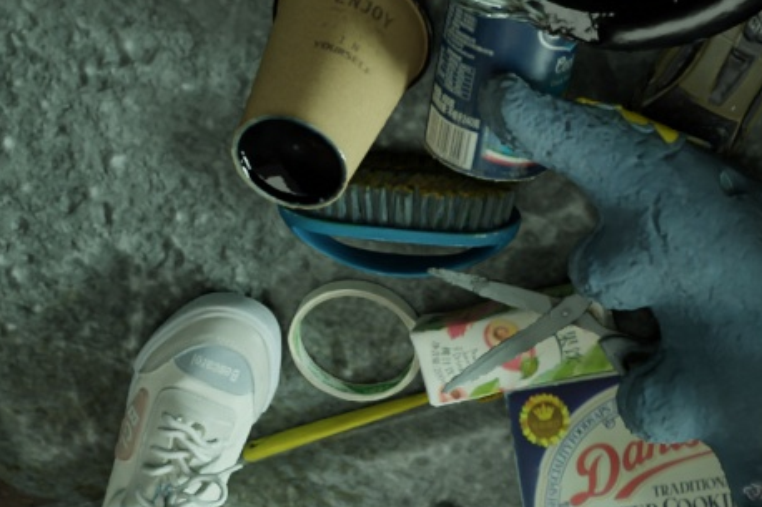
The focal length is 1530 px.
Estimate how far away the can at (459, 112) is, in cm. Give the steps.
Opposite edges: (516, 17), (475, 177)
True size across the view ~ 9.0 cm
Size in pixels = sqrt((516 - 475)**2 + (177 - 17)**2) = 165 px
Distance = focal length * true size / size in pixels = 1530 * 9.0 / 165 = 83.5 cm
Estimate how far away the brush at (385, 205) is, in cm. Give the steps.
Opposite edges: (280, 207), (486, 258)
True size across the view ~ 12.6 cm
Size in pixels = sqrt((486 - 280)**2 + (258 - 207)**2) = 212 px
Distance = focal length * true size / size in pixels = 1530 * 12.6 / 212 = 90.9 cm
